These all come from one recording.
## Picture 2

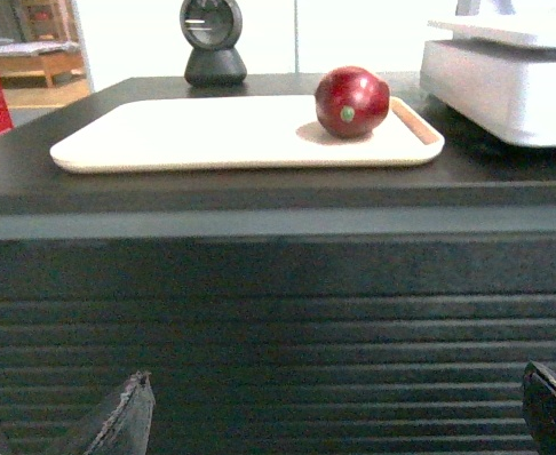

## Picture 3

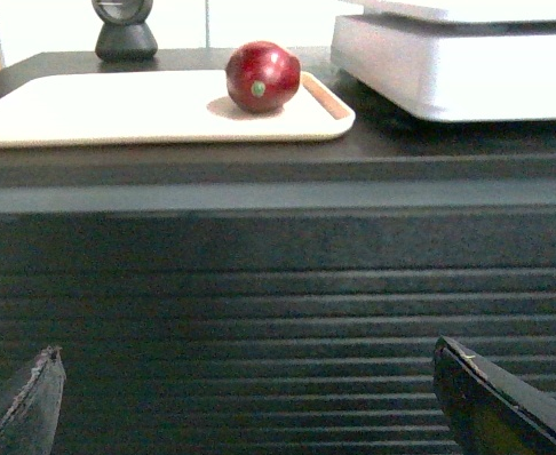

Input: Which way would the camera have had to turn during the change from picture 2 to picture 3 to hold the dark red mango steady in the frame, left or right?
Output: left
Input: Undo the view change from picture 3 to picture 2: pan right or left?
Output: right
